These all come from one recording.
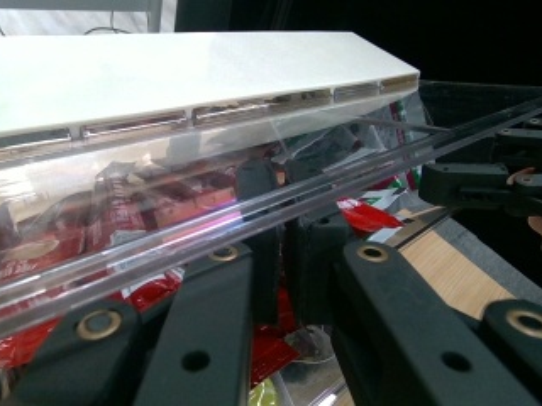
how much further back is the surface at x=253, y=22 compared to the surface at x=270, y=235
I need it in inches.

50in

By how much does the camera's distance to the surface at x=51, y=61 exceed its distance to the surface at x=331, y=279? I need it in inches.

2in

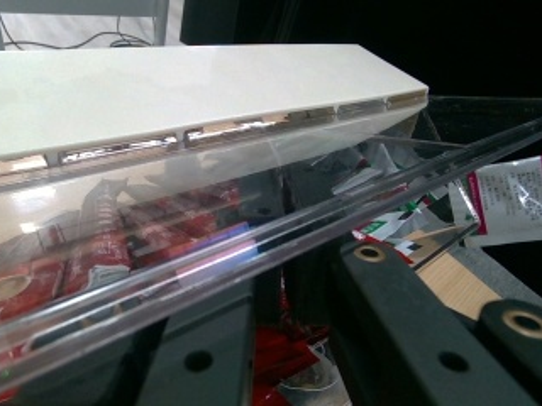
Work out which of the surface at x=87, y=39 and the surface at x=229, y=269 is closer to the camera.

the surface at x=229, y=269

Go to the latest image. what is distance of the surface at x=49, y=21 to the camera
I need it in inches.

79in

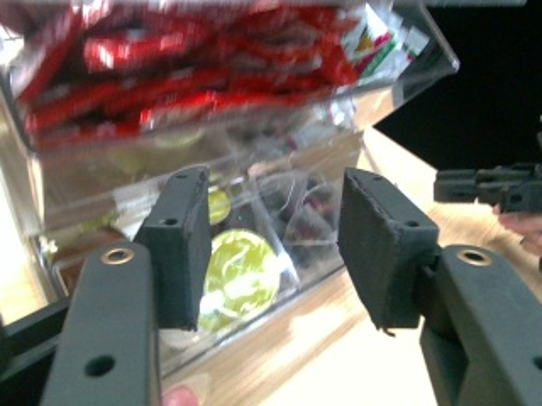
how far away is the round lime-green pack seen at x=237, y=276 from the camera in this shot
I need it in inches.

9in

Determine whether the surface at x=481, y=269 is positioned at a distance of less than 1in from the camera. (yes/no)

no

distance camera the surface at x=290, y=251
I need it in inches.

10in

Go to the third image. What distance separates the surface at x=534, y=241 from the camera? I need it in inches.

16in

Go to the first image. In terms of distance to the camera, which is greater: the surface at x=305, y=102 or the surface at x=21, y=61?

the surface at x=305, y=102

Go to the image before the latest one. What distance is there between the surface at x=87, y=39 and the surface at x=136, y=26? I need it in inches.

12in

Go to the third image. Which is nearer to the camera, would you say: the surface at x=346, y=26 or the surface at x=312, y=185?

the surface at x=346, y=26

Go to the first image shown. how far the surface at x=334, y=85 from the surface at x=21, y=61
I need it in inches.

6in

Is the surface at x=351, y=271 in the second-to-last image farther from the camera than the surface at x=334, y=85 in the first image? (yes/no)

no

